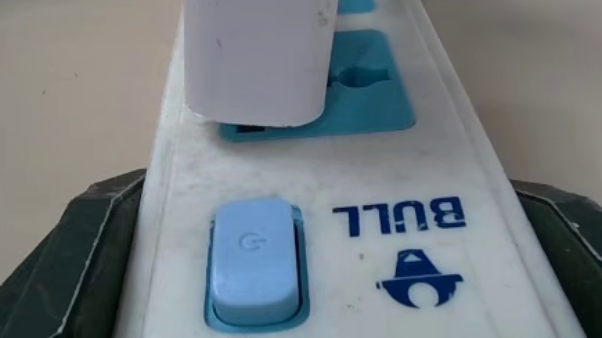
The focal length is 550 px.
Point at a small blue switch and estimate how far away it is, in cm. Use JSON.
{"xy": [252, 276], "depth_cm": 6.7}
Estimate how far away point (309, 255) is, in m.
0.071
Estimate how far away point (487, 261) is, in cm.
6.8
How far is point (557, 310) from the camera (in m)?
0.063
